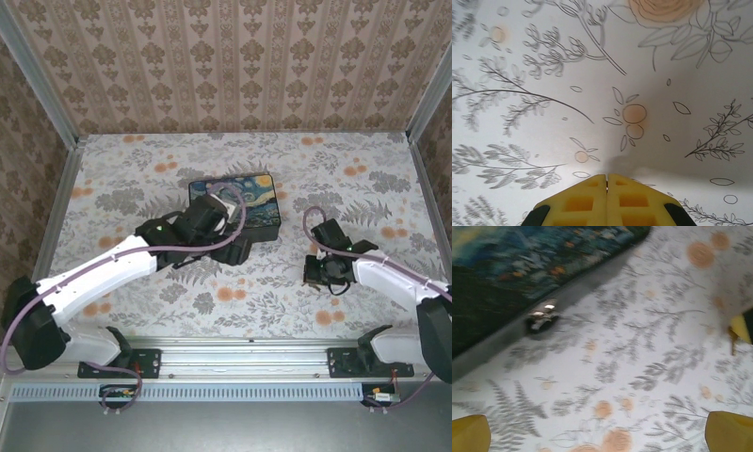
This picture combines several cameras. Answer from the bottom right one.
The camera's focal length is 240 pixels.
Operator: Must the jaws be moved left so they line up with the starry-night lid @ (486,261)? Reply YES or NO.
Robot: YES
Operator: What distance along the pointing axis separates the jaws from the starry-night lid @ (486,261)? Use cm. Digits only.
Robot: 11.3
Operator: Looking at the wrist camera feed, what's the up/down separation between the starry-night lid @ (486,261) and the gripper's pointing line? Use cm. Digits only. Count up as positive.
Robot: 4.4
